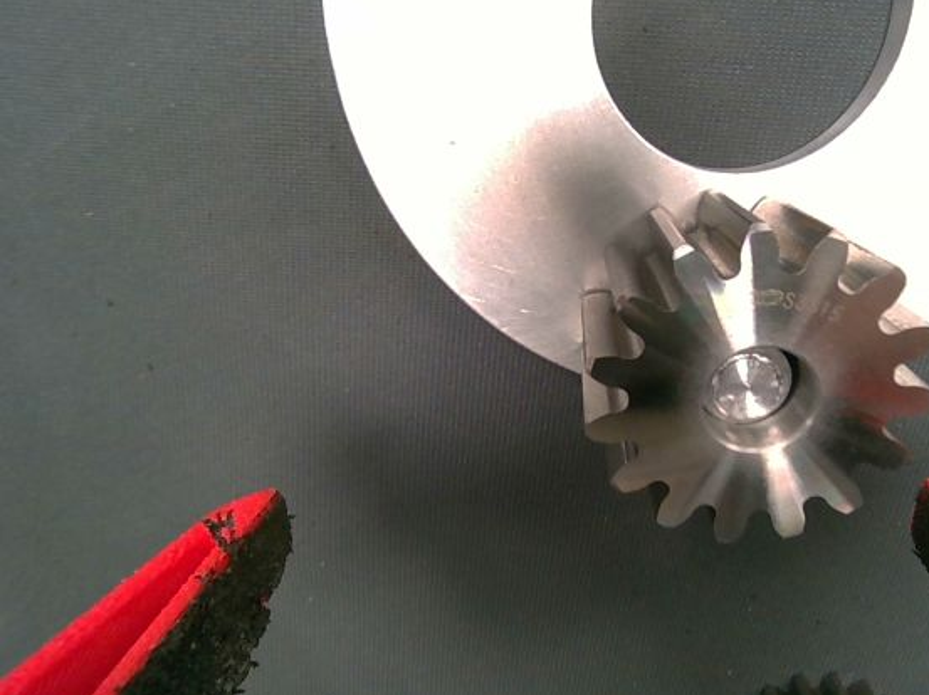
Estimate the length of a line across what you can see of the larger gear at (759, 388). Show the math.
Real size: about 5.0 cm
Endpoints: (759, 205), (759, 509)
Apparent size = 509 - 205 = 304 px
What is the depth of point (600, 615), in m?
0.156
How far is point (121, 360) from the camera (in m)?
0.133
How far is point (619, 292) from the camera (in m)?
0.100
